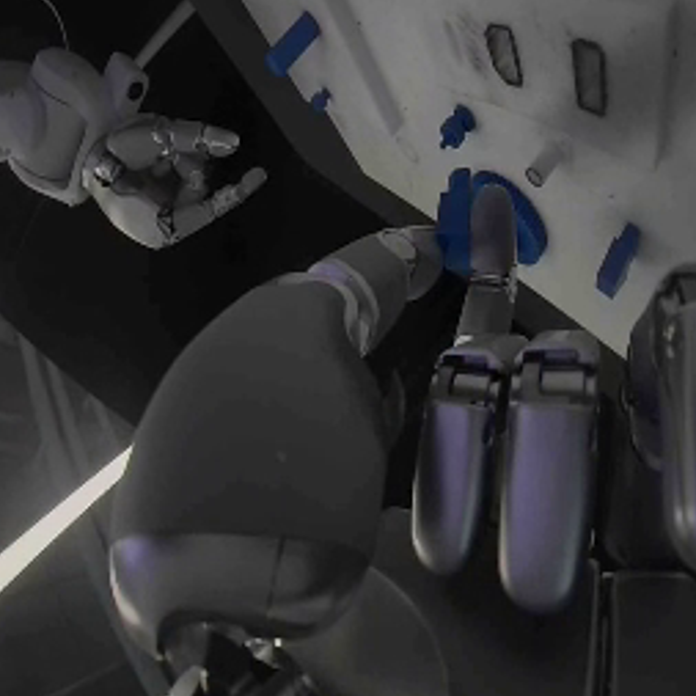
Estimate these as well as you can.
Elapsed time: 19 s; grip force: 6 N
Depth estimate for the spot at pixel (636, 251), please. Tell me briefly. The distance between the lens and the spot at pixel (636, 251) is 13.9 cm.
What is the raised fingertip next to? The raised fingertip is next to a round blue part on the pale panel.
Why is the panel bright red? The panel isn't red; it is a pale grey or white.
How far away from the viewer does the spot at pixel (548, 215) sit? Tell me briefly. The spot at pixel (548, 215) sits 18.5 cm from the camera.
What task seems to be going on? Gripping a blue part at a panel
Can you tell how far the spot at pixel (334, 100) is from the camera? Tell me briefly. The distance from the camera to the spot at pixel (334, 100) is 28.5 cm.
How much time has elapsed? 19 s
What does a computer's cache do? A cache keeps frequently used data close at hand so it can be accessed faster.
